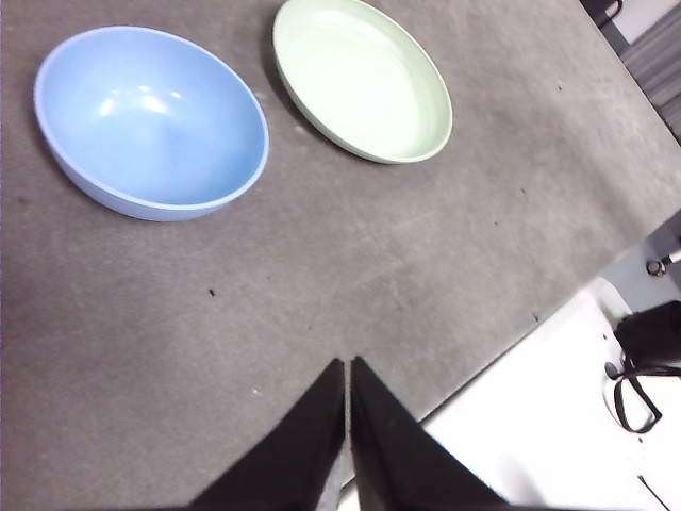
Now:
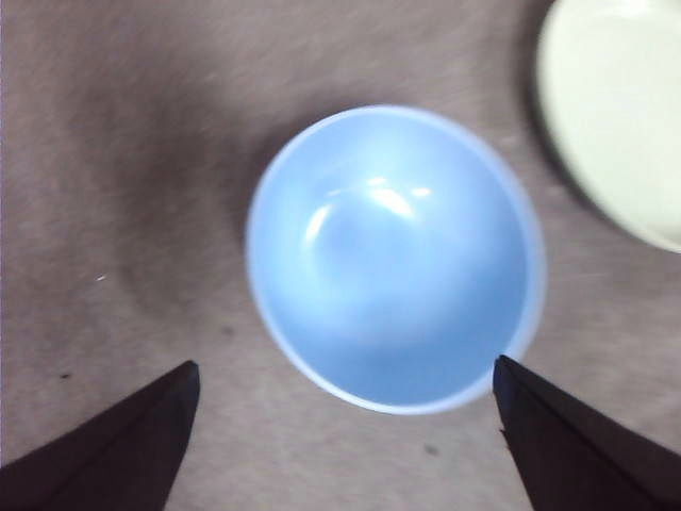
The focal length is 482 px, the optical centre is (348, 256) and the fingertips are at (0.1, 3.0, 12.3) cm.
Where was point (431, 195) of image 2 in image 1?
[189, 101]
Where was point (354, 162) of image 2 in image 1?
[122, 71]
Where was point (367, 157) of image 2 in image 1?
[132, 67]
